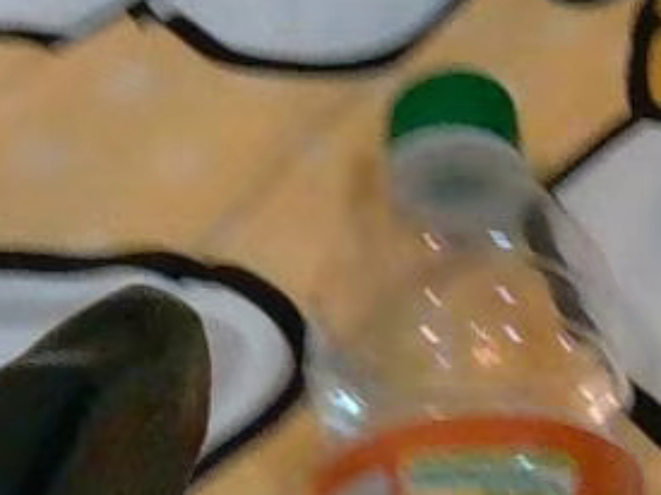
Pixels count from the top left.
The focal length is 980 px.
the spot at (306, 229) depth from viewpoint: 21 centimetres
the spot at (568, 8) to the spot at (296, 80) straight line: 7 centimetres
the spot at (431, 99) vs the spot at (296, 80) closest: the spot at (431, 99)
